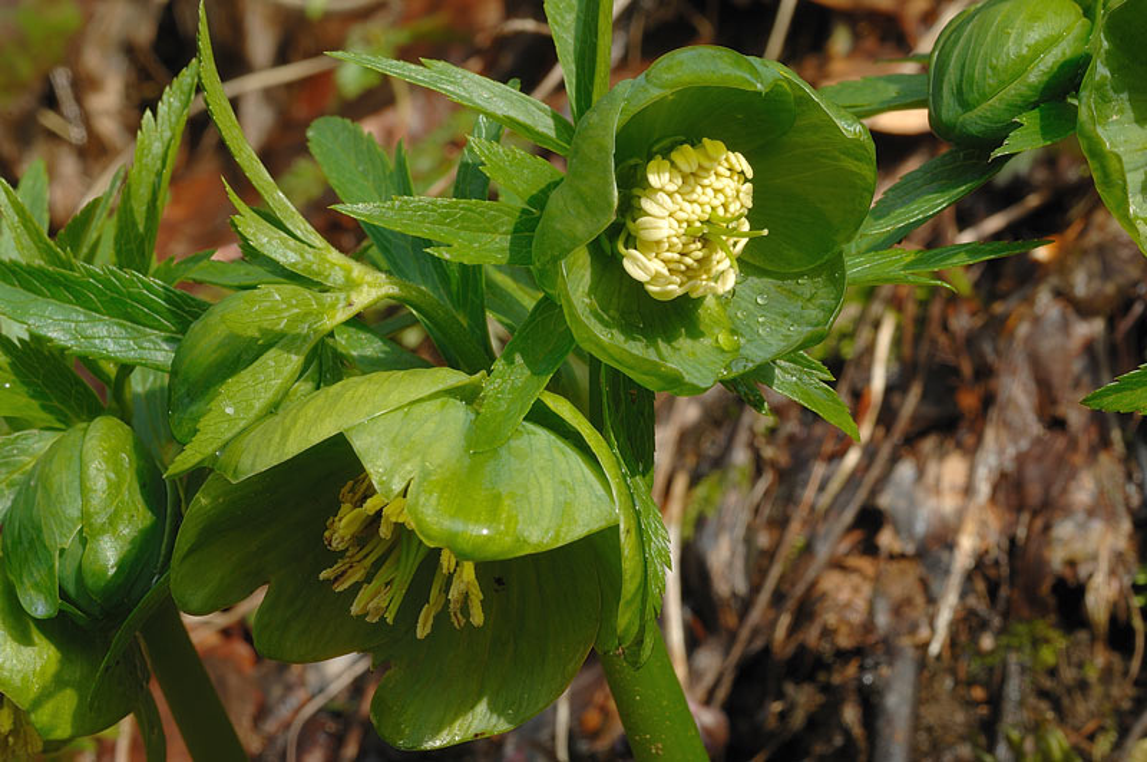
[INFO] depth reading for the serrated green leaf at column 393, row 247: 200 mm
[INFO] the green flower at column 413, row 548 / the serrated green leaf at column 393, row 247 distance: 36 mm
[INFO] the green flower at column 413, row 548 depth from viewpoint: 188 mm
